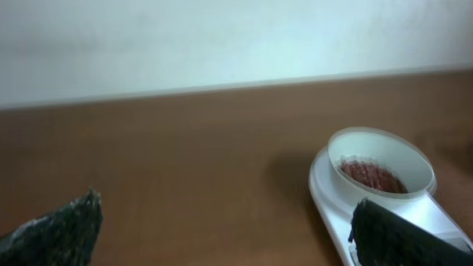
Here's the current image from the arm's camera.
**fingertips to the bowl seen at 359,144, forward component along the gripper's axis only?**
27.2 cm

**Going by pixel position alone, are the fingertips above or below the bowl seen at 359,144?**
below

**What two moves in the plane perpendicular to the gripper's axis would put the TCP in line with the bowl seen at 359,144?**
right 19.0 cm and down 14.1 cm

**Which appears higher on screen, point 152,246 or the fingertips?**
the fingertips

